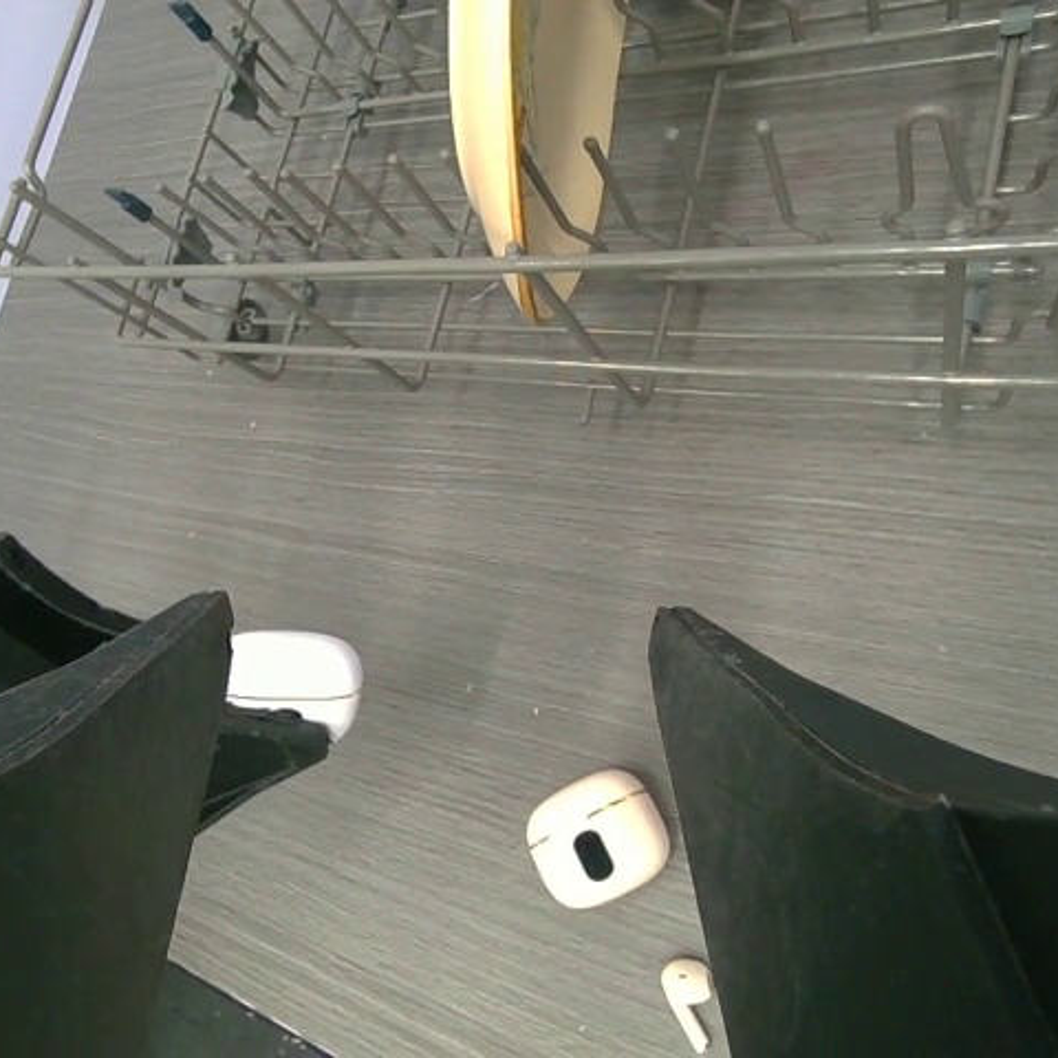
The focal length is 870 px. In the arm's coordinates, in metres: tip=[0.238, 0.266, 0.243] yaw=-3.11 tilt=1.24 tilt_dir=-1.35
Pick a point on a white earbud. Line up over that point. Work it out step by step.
White earbud: at (686, 981)
Where the gripper would land: (732, 731)
Error right in the image: about -0.022 m
Error up in the image: about -0.089 m
Image right, in the arm's axes = (cos(yaw), sin(yaw)) = (cos(-3.11), sin(-3.11)) = (-1.000, -0.032)
Image up, in the arm's axes = (-sin(yaw), cos(yaw)) = (0.032, -1.000)
Move = error right * image right + error up * image up = -0.022 * (-1.000, -0.032) + (-0.089) * (0.032, -1.000) = (0.019, 0.090) m
New position = tip + move = (0.238, 0.266) + (0.019, 0.090) = (0.257, 0.356) m
Distance to move = sqrt(0.019^2 + 0.090^2) = 0.092 m
Lined up before moving (within 0.02 m)? 0.092 >= 0.02, so no
